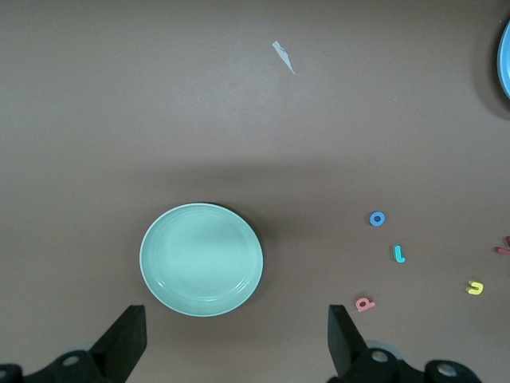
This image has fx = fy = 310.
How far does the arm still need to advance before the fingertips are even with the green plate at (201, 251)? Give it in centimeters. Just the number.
34.5

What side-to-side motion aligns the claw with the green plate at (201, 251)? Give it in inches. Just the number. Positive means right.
-3.3

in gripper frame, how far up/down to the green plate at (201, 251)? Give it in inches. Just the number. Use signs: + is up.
-2.5

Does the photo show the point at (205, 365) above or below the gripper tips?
below

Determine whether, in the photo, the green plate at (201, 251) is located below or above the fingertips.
above

